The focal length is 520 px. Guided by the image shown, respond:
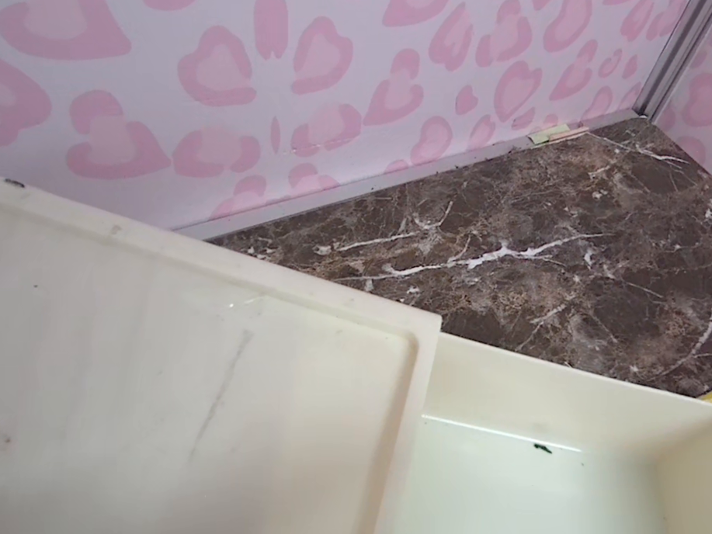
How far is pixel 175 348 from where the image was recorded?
0.578 feet

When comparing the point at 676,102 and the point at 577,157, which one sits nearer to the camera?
the point at 577,157

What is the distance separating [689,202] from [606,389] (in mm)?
544

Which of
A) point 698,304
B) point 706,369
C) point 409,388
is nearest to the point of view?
point 409,388

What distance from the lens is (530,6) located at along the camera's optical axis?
21.73 inches

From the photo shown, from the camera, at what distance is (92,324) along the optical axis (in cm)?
17.8

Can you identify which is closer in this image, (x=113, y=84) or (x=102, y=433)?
(x=102, y=433)

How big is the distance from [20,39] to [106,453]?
320mm

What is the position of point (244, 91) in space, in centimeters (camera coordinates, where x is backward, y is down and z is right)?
(-47.3, -13.6, -8.7)

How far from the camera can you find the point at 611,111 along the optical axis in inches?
29.69

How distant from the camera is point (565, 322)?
478 mm

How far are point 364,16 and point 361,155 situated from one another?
0.457 feet

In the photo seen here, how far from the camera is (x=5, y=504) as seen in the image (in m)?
0.145

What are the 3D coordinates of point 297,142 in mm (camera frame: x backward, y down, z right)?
(-534, -111, -50)

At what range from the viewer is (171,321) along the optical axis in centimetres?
18.3

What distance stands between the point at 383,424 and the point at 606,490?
0.470 ft

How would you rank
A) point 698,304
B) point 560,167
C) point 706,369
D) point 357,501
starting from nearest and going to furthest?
point 357,501
point 706,369
point 698,304
point 560,167

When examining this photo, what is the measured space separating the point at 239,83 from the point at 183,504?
0.379m

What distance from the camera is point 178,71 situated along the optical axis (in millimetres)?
437

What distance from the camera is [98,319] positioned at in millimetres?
180

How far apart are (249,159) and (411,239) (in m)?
0.167

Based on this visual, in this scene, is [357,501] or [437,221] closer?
[357,501]

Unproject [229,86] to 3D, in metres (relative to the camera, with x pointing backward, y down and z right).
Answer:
(-0.464, -0.136, -0.097)
